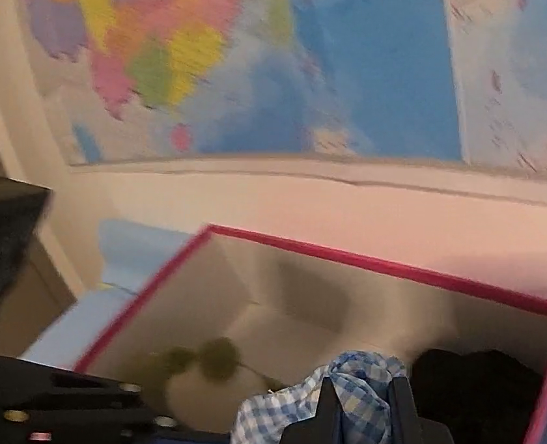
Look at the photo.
A string stretched from the spot at (x=407, y=279) to the spot at (x=329, y=64) would measure 138 mm.
The vector from the spot at (x=437, y=202) to the spot at (x=105, y=222) has a length of 556 mm.
Along the camera's viewing axis, the spot at (x=219, y=114) is 327 mm out.
